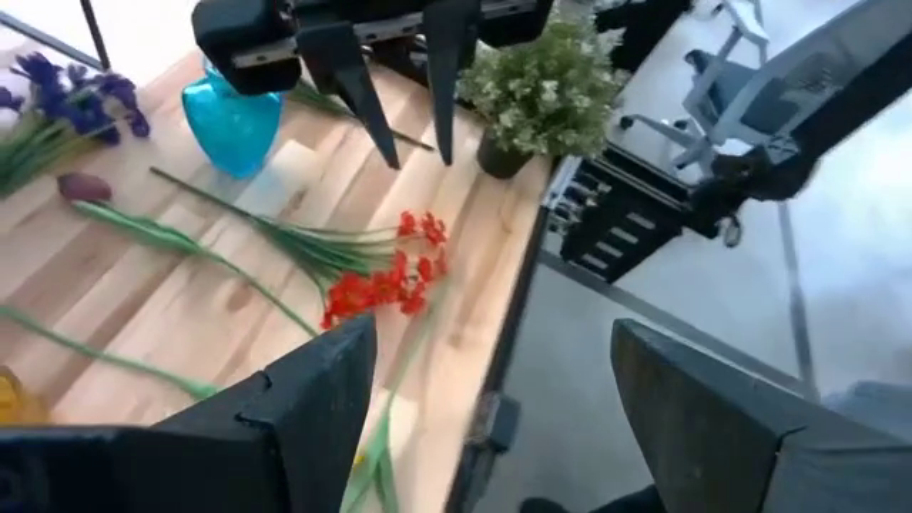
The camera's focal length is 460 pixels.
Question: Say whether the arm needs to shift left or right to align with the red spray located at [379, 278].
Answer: The red spray located at [379, 278]? left.

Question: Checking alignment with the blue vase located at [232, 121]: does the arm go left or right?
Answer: From what I can see, left.

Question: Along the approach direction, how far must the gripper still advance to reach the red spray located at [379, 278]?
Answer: Around 32.8 cm to go.

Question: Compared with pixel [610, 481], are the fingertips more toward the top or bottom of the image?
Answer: The fingertips are nearer the top of the image than pixel [610, 481].

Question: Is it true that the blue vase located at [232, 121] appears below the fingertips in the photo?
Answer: No.

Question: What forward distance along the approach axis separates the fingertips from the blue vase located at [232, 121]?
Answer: 35.8 cm along the approach axis.

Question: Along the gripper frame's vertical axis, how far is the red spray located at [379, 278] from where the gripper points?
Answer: Move the gripper 11.8 cm down.

